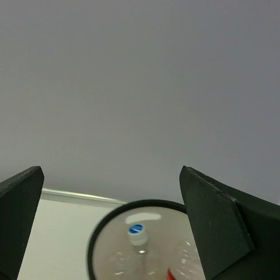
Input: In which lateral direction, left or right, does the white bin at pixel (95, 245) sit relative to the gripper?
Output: Left
